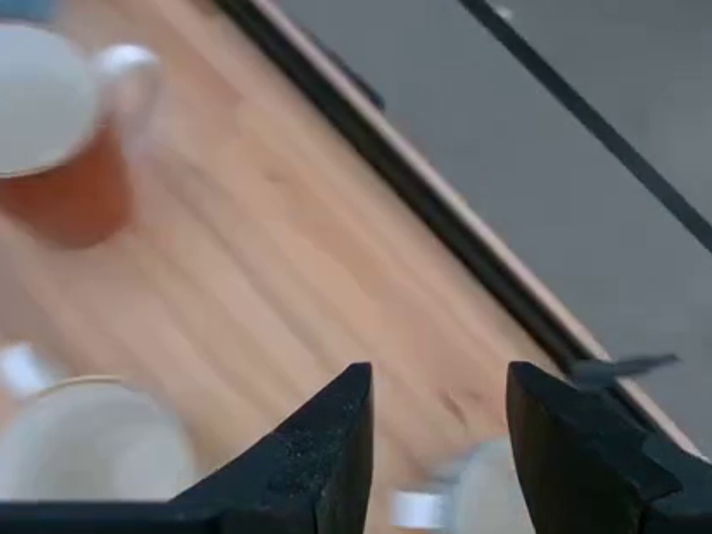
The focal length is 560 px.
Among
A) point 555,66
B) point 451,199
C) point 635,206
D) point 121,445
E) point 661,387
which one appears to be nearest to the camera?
point 121,445

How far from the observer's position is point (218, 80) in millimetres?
463

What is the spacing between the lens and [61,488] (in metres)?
0.255

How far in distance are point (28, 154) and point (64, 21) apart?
222 millimetres

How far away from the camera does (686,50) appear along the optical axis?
167.0 centimetres

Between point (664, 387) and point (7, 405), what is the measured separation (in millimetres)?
1310

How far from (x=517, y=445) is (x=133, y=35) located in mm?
474

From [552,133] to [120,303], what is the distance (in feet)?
4.471

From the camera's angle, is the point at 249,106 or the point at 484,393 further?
the point at 249,106

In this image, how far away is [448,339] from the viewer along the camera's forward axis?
16.40 inches

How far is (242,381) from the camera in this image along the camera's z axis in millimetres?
386

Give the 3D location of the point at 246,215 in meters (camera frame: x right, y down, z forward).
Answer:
(-0.081, -0.038, 0.427)

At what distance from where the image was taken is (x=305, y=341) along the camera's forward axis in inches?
15.79

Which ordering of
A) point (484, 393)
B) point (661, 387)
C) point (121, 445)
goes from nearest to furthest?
1. point (121, 445)
2. point (484, 393)
3. point (661, 387)

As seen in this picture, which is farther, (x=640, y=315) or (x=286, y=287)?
(x=640, y=315)

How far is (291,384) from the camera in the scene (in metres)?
0.390

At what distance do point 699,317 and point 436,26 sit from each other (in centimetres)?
104.8

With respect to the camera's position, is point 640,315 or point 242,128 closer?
point 242,128

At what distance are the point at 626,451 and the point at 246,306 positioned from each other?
0.355 m

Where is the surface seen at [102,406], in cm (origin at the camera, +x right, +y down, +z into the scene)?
(-11.8, 6.6, 26.8)

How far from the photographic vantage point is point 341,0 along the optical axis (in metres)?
1.566

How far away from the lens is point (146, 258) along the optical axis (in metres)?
0.405

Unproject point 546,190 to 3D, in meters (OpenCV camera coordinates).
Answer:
(0.498, -0.197, 1.431)
